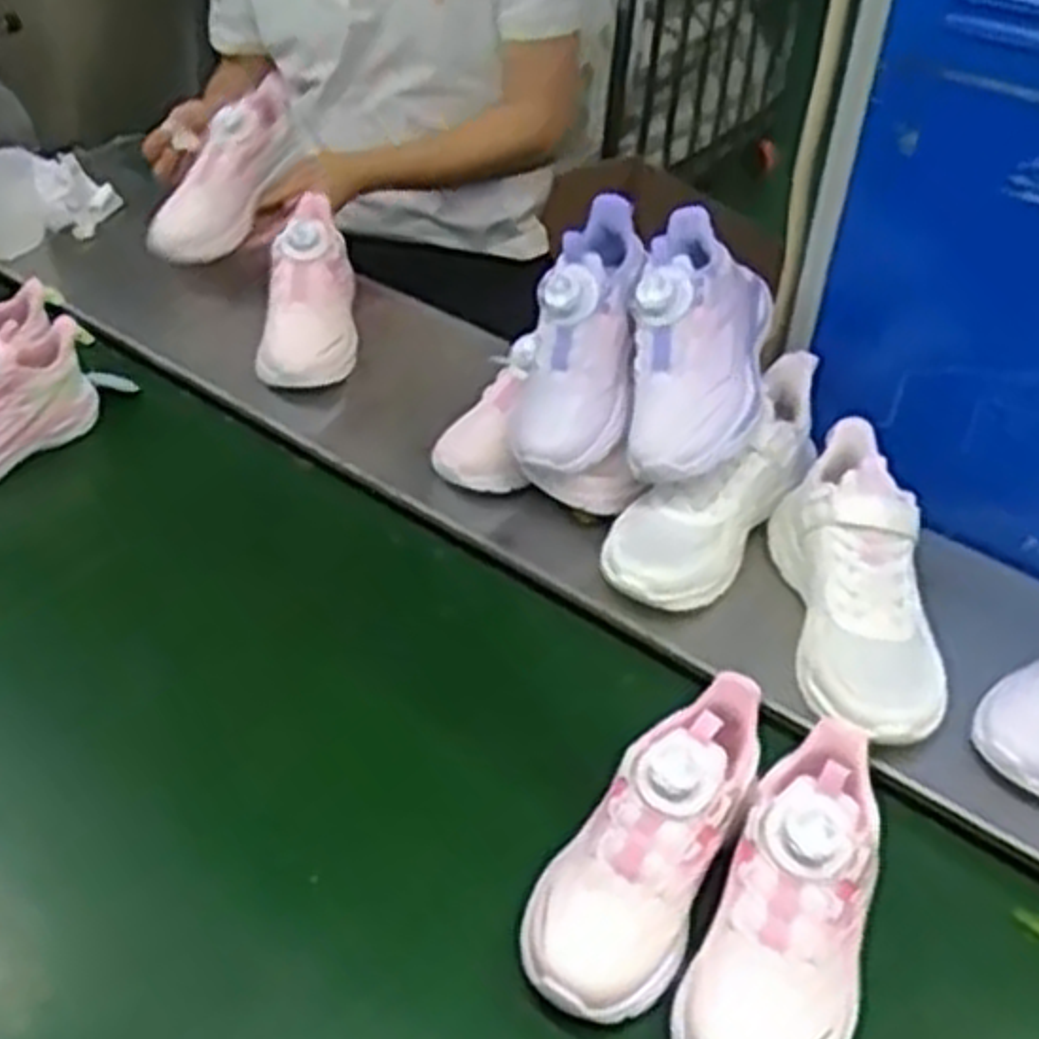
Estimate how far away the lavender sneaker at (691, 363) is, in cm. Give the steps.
Opposite edges: (700, 206), (688, 480)
Physical size across the line of sight ≈ 20.4 cm
Size in the image = √((700 - 688)² + (480 - 206)²) = 274 px
Focal length ≈ 1280 px
Depth = focal length × physical size / size in the image = 1280 × 20.4 / 274 = 95.3 cm
